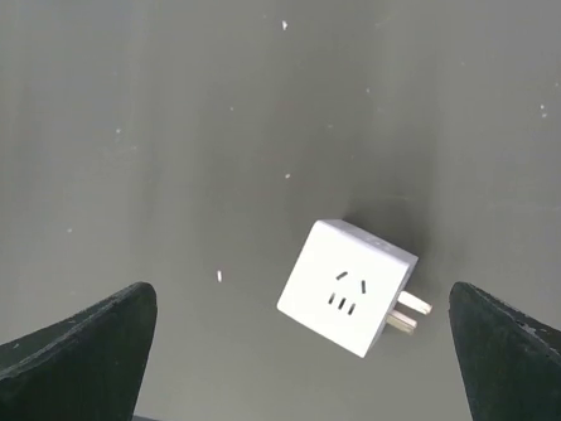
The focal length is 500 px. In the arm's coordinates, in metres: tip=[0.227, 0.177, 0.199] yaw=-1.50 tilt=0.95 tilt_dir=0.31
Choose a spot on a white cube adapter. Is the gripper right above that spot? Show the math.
White cube adapter: pixel (346, 288)
Going straight down, the gripper lands at: (378, 272)
Offset right in the image ≈ -0.019 m
Offset up in the image ≈ -0.009 m
Image right, in the arm's axes = (cos(yaw), sin(yaw)) = (cos(-1.50), sin(-1.50)) = (0.071, -0.997)
Image up, in the arm's axes = (-sin(yaw), cos(yaw)) = (0.997, 0.071)
Move = offset right · image right + offset up · image up = -0.019 · (0.071, -0.997) + (-0.009) · (0.997, 0.071) = (-0.010, 0.018) m
Target = tip + move = (0.227, 0.177) + (-0.010, 0.018) = (0.217, 0.195) m
Distance to move = √((-0.010)² + 0.018²) = 0.021 m
Lined up (within 0.02 m)? 0.021 ≥ 0.02, so no
